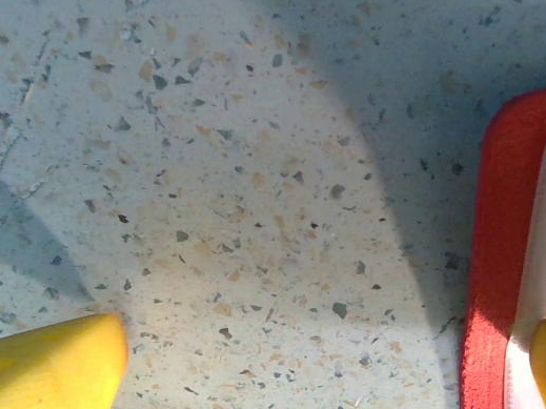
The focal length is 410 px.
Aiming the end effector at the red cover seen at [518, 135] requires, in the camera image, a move up.
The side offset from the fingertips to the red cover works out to 3.5 centimeters to the right.
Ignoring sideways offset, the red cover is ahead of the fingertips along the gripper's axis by 0.5 centimeters.
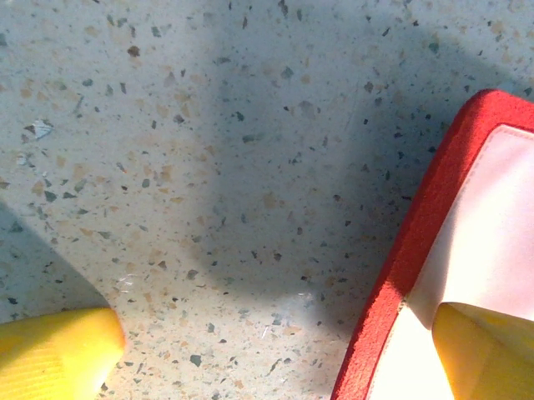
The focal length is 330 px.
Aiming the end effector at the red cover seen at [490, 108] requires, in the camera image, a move up.
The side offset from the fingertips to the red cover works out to 5.2 centimeters to the right.
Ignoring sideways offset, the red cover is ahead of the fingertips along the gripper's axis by 1.2 centimeters.
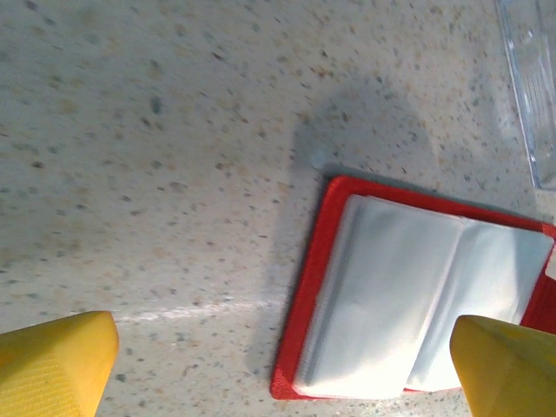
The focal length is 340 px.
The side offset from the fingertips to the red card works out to 15.5 centimeters to the right.
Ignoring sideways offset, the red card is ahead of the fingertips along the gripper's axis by 8.5 centimeters.
